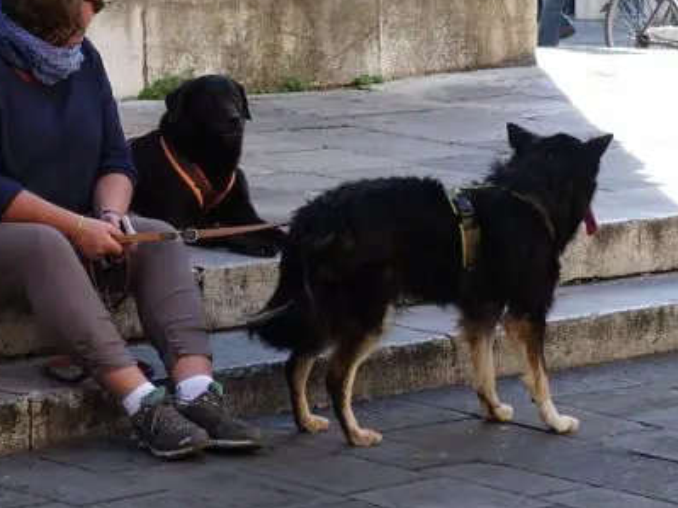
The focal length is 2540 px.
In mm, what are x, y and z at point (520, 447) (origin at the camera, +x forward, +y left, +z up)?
(6664, -475, -506)

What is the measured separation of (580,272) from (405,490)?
2.31 metres

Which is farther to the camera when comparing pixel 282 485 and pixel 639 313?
pixel 639 313

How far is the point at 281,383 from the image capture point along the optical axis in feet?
23.4

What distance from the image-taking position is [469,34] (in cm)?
1282

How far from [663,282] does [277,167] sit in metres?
1.69

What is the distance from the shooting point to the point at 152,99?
11490mm

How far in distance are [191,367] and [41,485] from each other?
0.57 meters

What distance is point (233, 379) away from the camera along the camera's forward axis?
702 centimetres

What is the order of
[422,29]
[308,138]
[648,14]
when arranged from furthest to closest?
1. [648,14]
2. [422,29]
3. [308,138]

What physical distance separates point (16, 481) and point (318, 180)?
298 cm

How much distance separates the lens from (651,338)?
801cm

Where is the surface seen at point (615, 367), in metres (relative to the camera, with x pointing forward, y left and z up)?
(7.82, -0.85, -0.35)

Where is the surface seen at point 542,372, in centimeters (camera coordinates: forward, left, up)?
(672, -54, -31)

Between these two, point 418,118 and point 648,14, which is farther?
point 648,14

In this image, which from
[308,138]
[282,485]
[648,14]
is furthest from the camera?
[648,14]

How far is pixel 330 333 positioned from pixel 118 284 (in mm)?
711

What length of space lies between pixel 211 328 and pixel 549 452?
140 cm

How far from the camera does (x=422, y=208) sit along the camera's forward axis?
21.1ft

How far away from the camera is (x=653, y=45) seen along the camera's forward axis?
60.2 ft

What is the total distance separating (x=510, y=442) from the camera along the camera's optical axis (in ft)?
22.1

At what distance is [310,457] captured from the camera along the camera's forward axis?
21.5 ft
